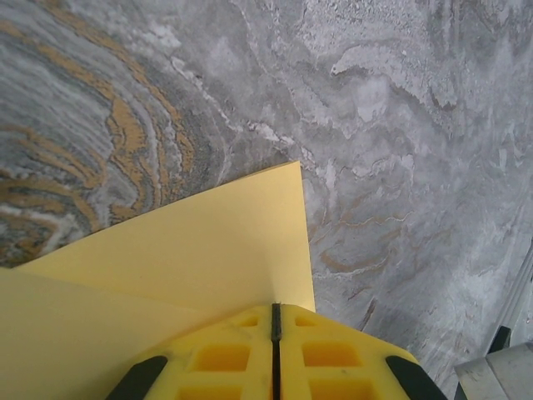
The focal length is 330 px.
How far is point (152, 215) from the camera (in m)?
0.07
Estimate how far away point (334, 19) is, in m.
0.10
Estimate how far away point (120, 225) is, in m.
0.06
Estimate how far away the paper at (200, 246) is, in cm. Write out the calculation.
Actual size ≈ 7.0 cm
Endpoints: (24, 265), (306, 236)
Apparent size = sqrt((306 - 24)^2 + (265 - 236)^2) = 283 px
Depth = focal length * actual size / apparent size = 330 * 7.0 / 283 = 8.2 cm
